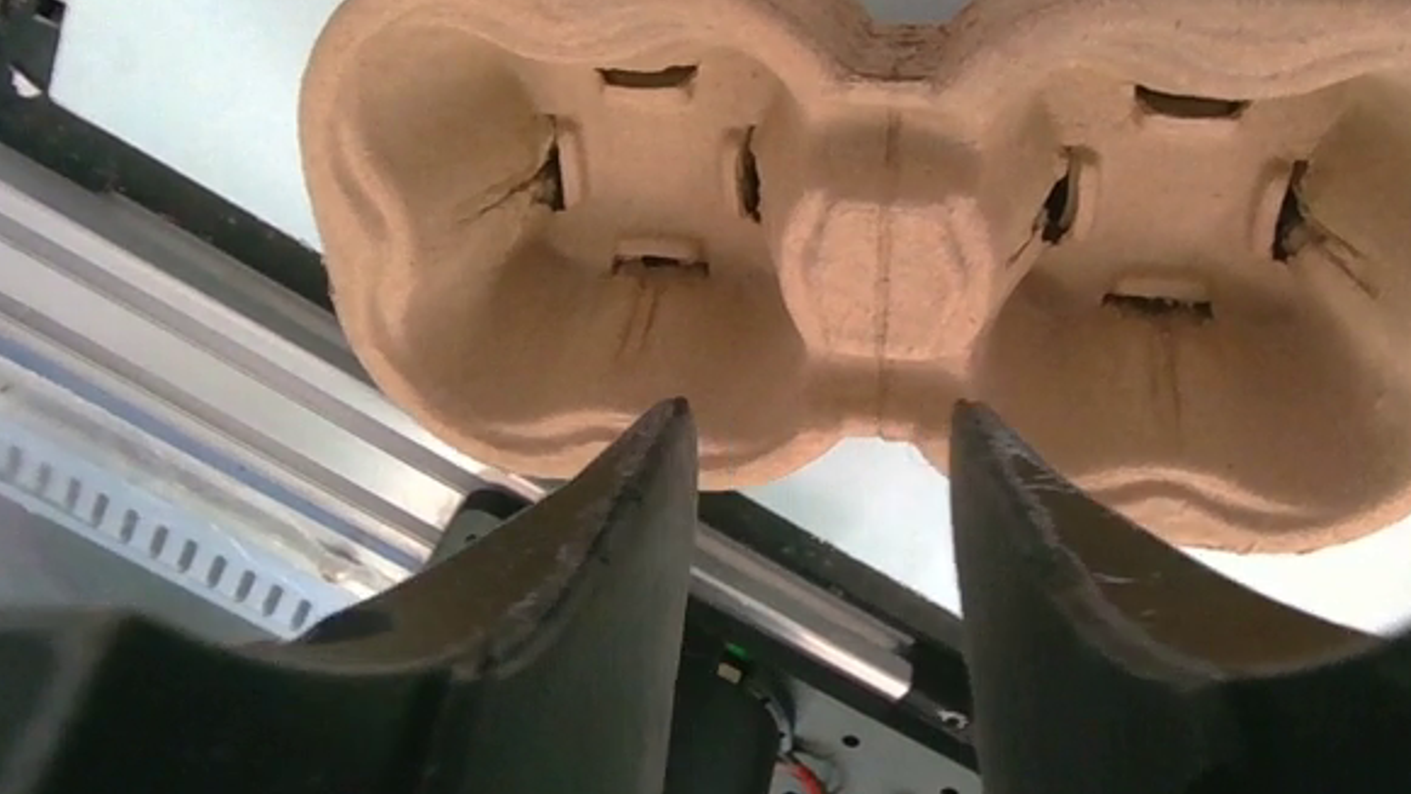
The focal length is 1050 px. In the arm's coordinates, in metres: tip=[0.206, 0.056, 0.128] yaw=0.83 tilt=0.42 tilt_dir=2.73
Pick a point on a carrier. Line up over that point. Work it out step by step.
Carrier: pixel (938, 246)
Going straight down, the gripper lands at: (850, 303)
Error right in the picture ≈ 0.015 m
Error up in the picture ≈ 0.012 m
Picture right, in the arm's axes = (cos(yaw), sin(yaw)) = (cos(0.83), sin(0.83)) = (0.675, 0.738)
Picture up, in the arm's axes = (-sin(yaw), cos(yaw)) = (-0.738, 0.675)
Move = error right × picture right + error up × picture up = 0.015 × (0.675, 0.738) + 0.012 × (-0.738, 0.675) = (0.001, 0.019) m
Target = tip + move = (0.206, 0.056) + (0.001, 0.019) = (0.207, 0.075) m
Length of the move = √(0.001² + 0.019²) = 0.019 m
Already lined up (within 0.02 m)? 0.019 < 0.02, so yes
